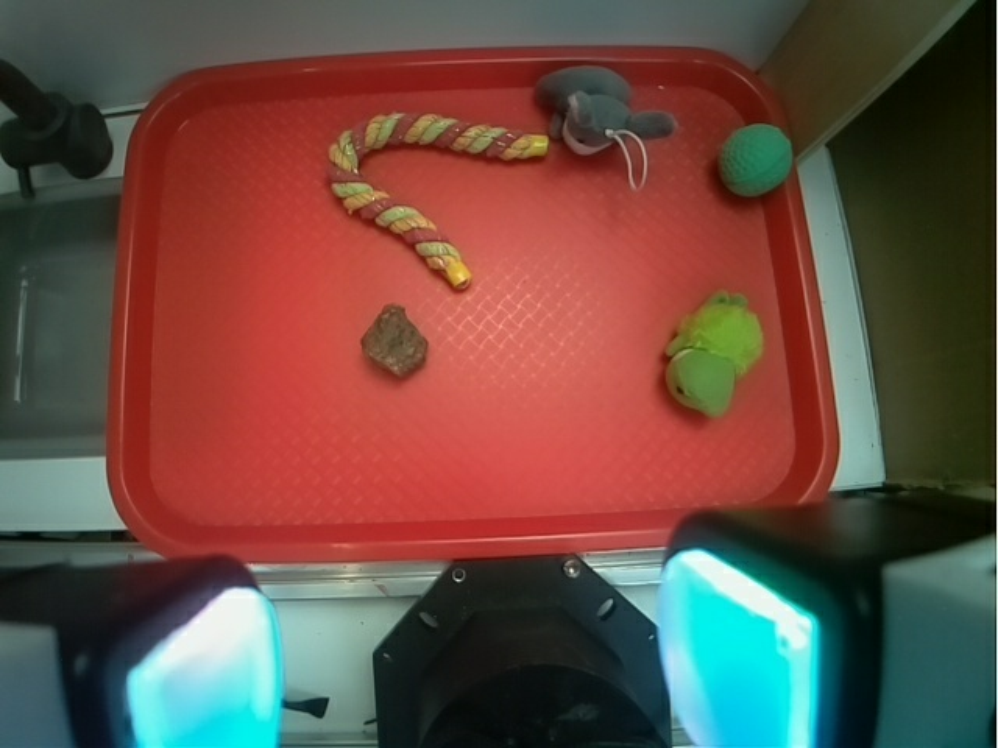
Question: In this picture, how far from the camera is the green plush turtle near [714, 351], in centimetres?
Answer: roughly 27.2 cm

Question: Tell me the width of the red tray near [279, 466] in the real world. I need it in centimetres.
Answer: roughly 40.8 cm

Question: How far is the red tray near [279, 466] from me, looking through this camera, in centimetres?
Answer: roughly 28.8 cm

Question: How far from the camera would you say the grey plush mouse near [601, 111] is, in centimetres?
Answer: roughly 27.4 cm

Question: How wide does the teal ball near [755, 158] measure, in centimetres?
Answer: roughly 4.2 cm

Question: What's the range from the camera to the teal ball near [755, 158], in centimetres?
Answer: roughly 28.6 cm

